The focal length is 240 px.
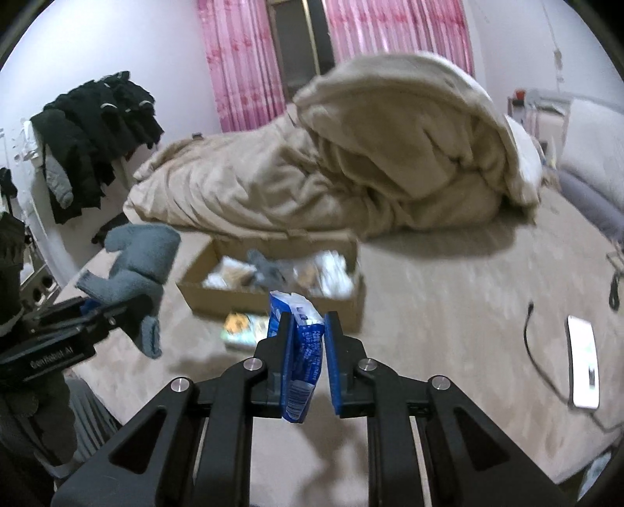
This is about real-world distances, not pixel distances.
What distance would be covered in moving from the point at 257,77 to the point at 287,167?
259.5cm

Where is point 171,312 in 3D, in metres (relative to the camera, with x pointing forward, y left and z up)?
(0.352, 0.232, -0.096)

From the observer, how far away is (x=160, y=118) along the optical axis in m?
1.816

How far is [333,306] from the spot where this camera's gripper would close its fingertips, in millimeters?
141

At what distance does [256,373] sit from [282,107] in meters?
2.887

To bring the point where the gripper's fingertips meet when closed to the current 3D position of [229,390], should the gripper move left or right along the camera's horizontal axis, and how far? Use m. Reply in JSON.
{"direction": "left", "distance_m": 0.026}

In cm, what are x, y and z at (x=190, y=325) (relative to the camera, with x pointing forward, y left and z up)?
(32.8, 18.2, -10.7)

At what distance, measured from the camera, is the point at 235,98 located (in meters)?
2.355

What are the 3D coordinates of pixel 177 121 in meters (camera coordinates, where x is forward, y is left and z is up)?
(2.037, 1.425, 1.454)

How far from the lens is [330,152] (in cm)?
44.1

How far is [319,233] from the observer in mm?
484

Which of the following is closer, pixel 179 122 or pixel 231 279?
pixel 231 279

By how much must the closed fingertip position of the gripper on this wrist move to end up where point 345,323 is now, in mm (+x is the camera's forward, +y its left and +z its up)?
(154, -44, -46)

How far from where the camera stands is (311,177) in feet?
1.506

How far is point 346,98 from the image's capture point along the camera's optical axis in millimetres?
301

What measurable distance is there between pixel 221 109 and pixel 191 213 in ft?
8.790

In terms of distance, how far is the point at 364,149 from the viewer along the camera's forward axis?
348 mm

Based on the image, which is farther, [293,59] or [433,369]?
[293,59]

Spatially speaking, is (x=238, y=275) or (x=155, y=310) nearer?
(x=155, y=310)

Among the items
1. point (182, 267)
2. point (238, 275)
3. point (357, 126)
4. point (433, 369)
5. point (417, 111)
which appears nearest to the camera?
point (433, 369)

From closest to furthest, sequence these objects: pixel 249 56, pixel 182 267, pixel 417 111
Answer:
1. pixel 417 111
2. pixel 182 267
3. pixel 249 56

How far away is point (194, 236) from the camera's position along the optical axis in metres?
0.584

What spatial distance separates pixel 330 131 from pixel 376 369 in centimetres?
38.9

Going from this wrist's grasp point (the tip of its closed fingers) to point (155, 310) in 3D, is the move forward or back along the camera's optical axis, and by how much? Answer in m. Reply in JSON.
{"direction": "forward", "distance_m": 0.031}

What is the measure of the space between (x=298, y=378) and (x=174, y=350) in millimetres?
273

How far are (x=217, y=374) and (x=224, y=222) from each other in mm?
370

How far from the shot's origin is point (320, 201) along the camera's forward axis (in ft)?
1.511
